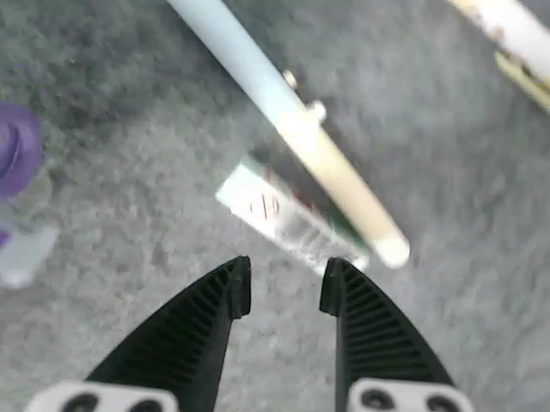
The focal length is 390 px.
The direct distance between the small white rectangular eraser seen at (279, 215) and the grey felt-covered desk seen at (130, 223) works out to 0.062 m.
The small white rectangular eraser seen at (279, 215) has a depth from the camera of 0.140 m.
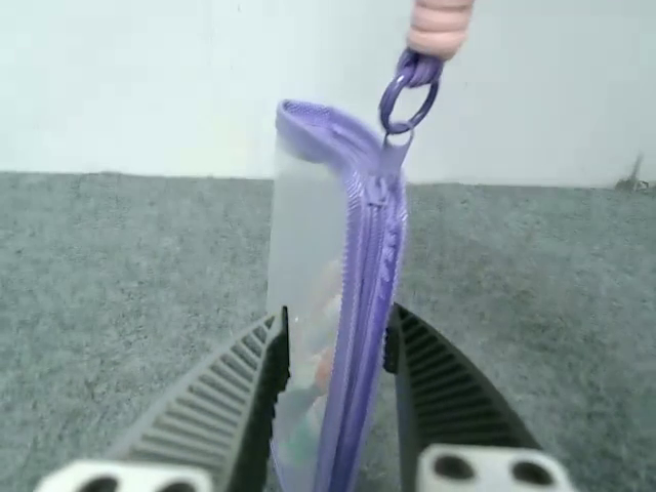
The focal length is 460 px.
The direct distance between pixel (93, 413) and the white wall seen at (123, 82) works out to 0.315 m.
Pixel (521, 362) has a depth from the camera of 0.405 m.
